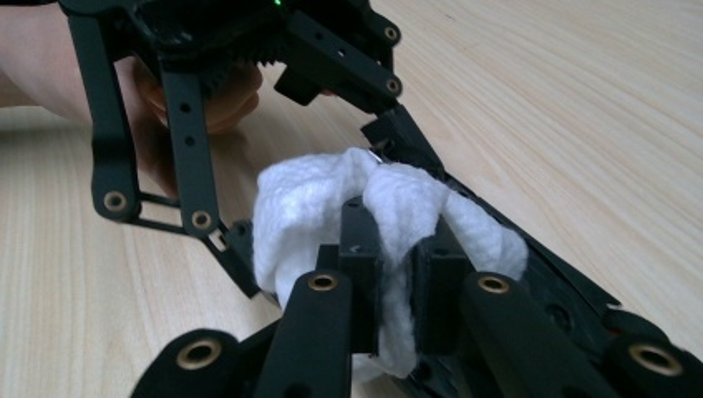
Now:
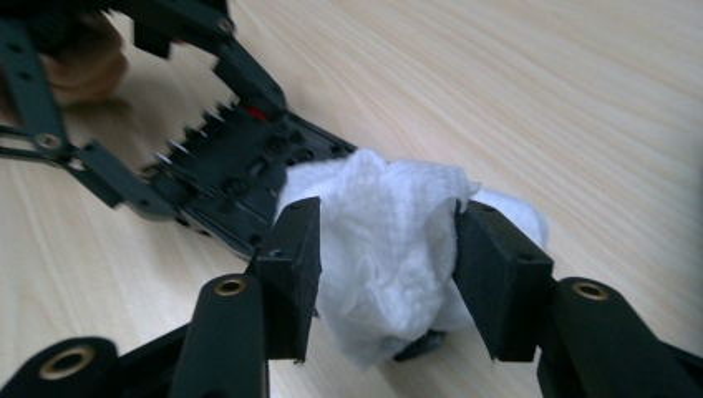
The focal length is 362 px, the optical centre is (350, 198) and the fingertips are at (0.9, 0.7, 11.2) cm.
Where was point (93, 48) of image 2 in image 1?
[237, 90]
